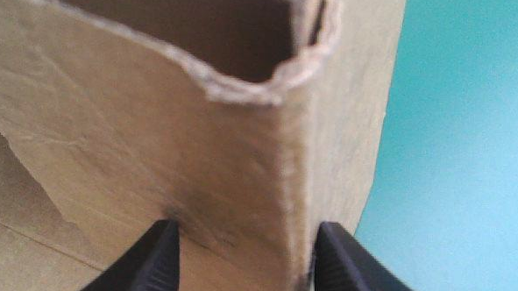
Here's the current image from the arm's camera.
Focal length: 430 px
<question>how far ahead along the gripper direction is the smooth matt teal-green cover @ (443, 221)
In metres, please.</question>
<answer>0.089 metres forward.</answer>
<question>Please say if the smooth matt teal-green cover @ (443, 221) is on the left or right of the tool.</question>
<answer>From what I can see, right.</answer>
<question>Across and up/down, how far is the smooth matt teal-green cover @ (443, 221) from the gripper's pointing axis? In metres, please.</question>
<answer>Go 0.100 metres right and 0.045 metres down.</answer>
